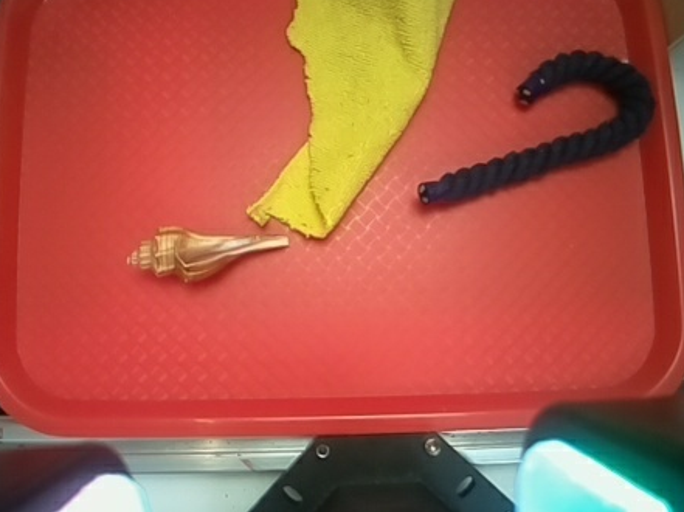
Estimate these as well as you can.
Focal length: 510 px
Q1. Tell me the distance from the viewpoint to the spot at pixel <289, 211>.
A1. 300 mm

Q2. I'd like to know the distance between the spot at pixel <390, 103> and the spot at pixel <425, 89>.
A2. 23 mm

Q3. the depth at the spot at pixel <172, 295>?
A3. 294 mm

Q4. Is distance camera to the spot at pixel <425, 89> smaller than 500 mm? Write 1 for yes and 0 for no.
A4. 1

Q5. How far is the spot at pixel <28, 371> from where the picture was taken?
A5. 285 mm

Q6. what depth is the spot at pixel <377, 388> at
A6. 287 mm

